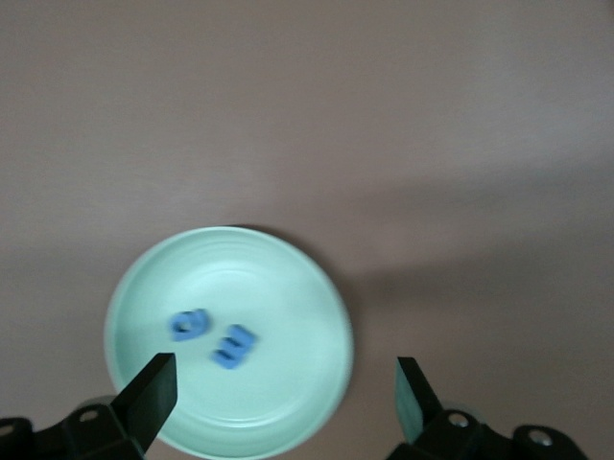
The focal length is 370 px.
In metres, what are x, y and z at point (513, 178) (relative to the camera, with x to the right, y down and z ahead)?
(0.169, -0.046, 0.306)

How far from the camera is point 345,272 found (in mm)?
318

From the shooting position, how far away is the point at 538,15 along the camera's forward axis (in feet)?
0.961

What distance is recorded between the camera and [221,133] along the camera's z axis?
0.311 metres

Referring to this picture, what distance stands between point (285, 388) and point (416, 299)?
0.451 feet

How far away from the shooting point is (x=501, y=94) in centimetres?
30.0

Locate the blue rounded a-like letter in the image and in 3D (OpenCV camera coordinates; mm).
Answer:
[188,324], at (-105, 78, 320)

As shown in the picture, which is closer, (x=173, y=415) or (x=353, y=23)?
(x=353, y=23)

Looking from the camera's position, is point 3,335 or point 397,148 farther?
point 3,335

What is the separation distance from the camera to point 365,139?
30.7 cm

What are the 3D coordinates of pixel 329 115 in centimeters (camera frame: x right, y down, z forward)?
(1.6, -9.8, 30.7)

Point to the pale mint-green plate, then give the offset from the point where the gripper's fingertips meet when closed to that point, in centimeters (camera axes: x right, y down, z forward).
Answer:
(289, 287), offset (-0.7, -1.7, 14.8)

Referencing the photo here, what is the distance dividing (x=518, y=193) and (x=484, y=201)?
0.093 feet

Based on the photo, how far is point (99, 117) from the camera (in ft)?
1.031

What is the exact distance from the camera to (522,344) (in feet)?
1.046

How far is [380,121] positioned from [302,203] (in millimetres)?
93

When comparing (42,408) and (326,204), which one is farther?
(42,408)

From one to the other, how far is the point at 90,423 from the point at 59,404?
0.315m

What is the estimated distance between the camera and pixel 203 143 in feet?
1.026
